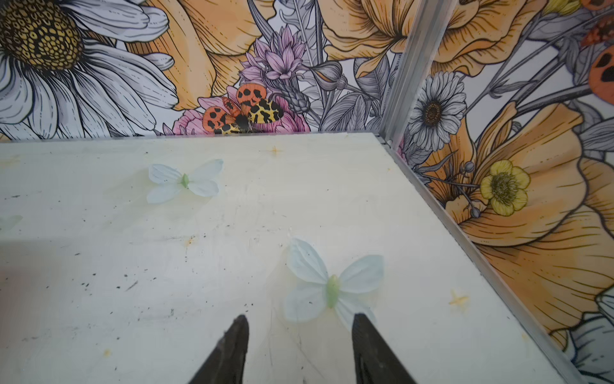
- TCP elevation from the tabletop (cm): 10.5
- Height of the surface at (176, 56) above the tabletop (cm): 10.6
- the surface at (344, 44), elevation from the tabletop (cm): 12.9
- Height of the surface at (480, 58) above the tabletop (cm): 14.4
